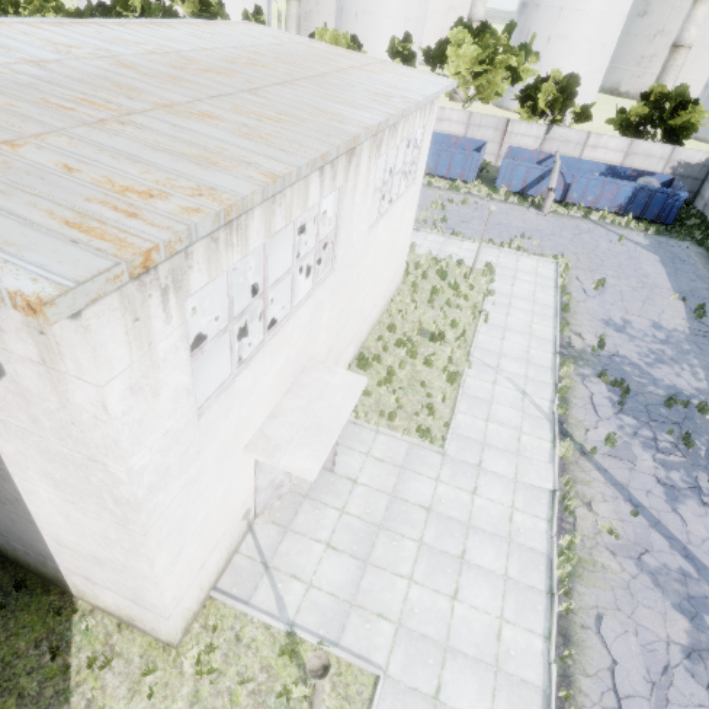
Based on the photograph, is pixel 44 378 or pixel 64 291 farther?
pixel 44 378

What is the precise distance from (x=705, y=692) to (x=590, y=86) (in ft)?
229

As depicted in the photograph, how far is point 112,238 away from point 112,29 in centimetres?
1083

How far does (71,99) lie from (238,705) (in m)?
10.4

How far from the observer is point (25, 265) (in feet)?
11.7

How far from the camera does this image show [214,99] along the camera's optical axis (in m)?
8.39

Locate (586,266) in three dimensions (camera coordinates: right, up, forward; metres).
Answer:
(12.29, 4.67, 25.42)

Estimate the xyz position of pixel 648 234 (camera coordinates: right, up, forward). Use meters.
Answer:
(18.68, 7.63, 30.60)

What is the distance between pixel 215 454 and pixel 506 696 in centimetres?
714

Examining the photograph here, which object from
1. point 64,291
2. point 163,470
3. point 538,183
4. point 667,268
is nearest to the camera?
point 64,291

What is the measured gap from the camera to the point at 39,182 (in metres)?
4.64

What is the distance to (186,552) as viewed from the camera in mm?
7813

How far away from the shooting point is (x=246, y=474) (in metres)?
9.45

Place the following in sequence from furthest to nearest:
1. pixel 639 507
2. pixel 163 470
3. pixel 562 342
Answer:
pixel 562 342, pixel 639 507, pixel 163 470

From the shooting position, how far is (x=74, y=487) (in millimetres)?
6241

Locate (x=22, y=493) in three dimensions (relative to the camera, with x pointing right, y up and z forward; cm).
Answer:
(-523, -218, 706)

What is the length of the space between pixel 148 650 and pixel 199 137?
359 inches

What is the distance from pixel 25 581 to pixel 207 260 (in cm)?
812

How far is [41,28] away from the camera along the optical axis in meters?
9.94

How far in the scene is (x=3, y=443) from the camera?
6291 mm

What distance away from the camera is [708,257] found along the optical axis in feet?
93.4

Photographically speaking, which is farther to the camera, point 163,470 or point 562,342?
point 562,342
